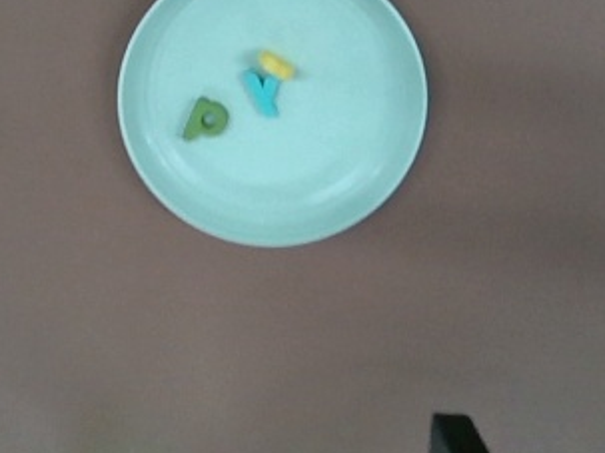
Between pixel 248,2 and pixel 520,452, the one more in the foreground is pixel 248,2.
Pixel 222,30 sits 483 mm from the camera.
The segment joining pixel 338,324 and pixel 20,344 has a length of 246 mm.
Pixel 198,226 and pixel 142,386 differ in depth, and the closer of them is pixel 198,226.
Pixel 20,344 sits 599 mm from the camera.
